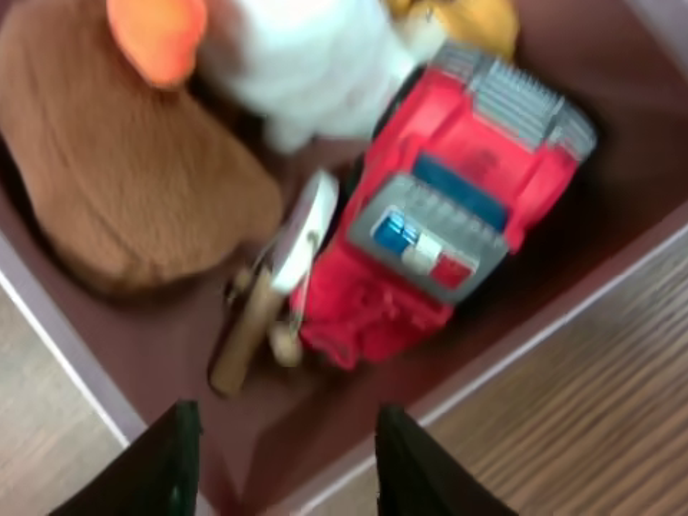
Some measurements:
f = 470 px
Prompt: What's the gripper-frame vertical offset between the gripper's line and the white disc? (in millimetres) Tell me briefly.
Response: 7 mm up in the wrist view.

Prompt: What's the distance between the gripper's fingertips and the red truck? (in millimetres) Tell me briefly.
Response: Looks like 70 mm.

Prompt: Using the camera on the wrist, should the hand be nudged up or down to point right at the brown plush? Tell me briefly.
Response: Needs to go up.

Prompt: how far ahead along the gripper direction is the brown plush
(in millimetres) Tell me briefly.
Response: 58 mm from the fingertips.

